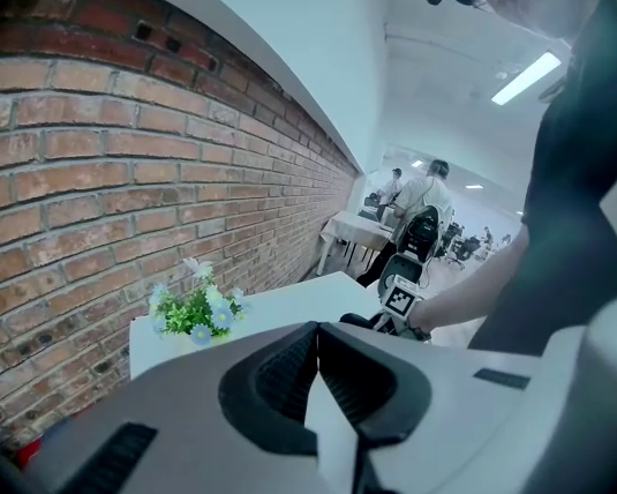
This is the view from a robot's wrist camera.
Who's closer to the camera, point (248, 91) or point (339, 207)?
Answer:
point (248, 91)
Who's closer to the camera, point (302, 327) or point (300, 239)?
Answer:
point (302, 327)
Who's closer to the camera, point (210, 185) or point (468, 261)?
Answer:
point (210, 185)
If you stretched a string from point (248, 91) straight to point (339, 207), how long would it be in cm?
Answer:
215.9 centimeters
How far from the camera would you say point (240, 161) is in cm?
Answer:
53.5 centimeters
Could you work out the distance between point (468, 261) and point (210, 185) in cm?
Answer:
589.4 centimeters
